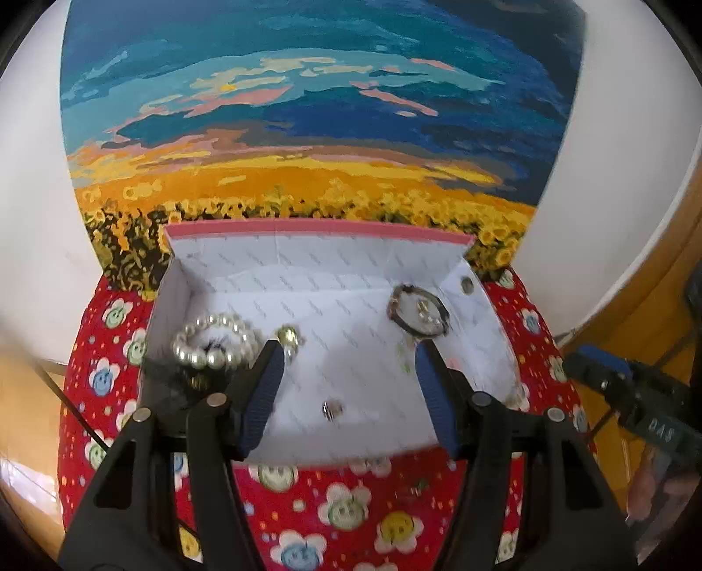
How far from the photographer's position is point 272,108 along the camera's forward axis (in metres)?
0.153

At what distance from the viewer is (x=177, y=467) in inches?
5.28

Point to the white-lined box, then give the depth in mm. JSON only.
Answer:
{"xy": [271, 281], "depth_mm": 251}

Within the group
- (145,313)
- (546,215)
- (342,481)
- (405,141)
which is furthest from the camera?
(546,215)

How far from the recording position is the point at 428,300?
0.877 ft

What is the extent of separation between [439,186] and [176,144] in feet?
0.717

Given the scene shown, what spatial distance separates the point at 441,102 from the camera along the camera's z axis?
165 millimetres

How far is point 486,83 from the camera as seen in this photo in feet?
0.502

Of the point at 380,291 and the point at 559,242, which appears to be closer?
the point at 380,291

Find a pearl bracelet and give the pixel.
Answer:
[215, 340]

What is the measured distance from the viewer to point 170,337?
0.185m

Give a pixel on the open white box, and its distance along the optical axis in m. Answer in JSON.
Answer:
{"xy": [306, 281], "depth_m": 0.260}

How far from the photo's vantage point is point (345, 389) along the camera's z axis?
20.3 centimetres

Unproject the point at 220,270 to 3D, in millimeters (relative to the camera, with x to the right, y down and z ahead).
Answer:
(-117, -9, 229)

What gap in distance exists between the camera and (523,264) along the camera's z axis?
0.402 m

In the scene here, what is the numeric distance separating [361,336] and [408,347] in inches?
1.77

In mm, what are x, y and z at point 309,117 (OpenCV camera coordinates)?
(-26, -114, 162)

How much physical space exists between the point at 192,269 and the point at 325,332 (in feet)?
0.446

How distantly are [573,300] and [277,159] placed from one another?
826mm

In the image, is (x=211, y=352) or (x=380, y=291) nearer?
(x=211, y=352)
